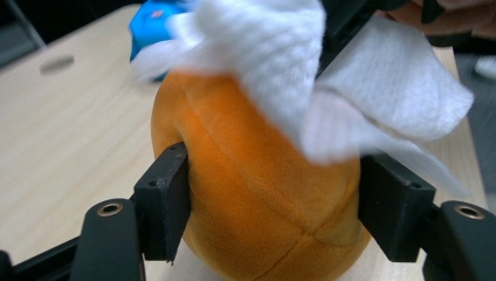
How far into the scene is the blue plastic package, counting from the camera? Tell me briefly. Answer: Somewhere near 271 millimeters.
